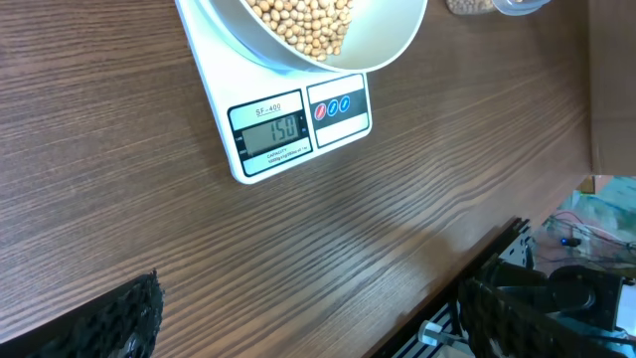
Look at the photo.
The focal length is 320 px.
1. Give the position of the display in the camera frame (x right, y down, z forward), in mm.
[-37, -37, 259]
